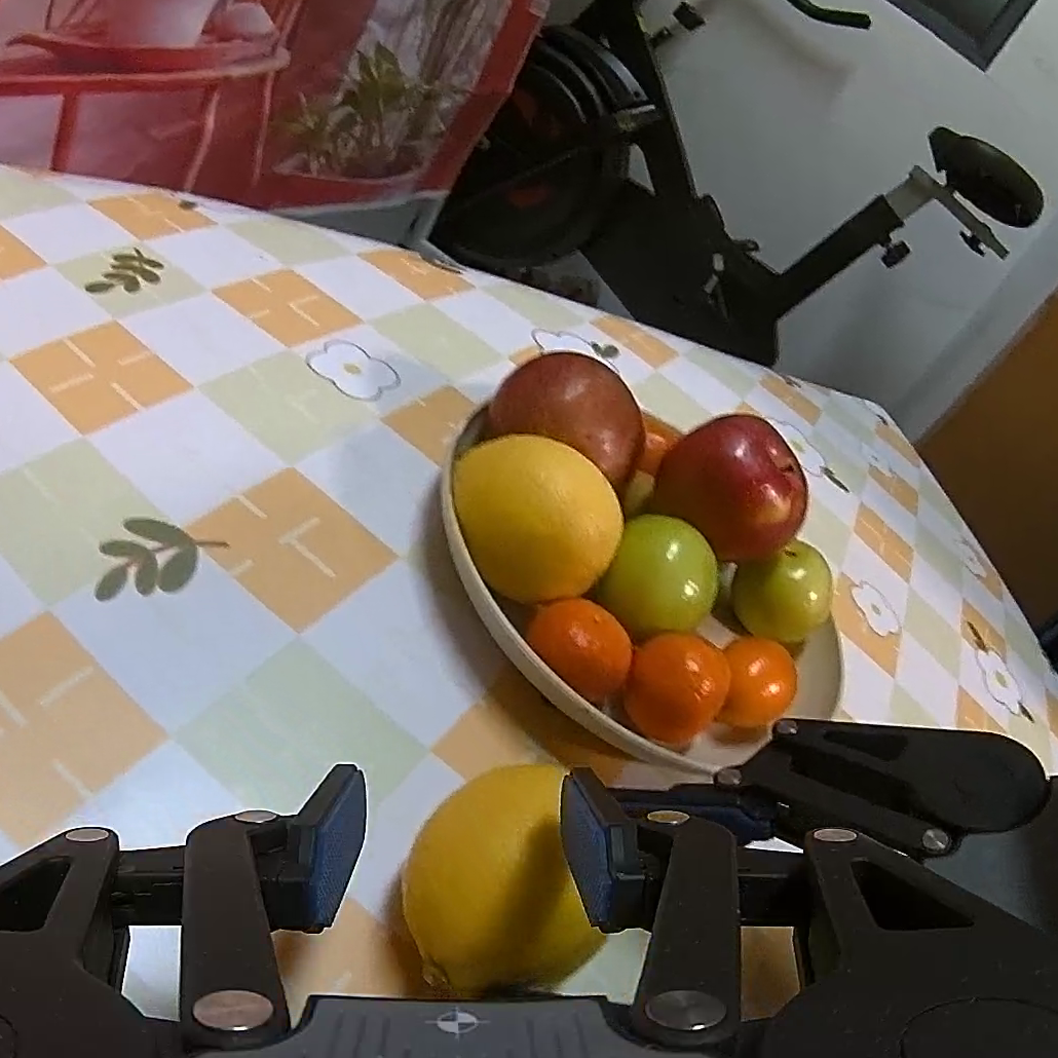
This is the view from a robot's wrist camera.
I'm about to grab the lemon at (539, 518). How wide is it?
About 5.5 centimetres, judging by the image.
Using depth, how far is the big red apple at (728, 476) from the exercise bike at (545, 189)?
Roughly 119.4 centimetres in a straight line.
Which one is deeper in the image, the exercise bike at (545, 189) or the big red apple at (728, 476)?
My answer is the exercise bike.
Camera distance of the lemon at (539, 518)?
About 24.6 centimetres.
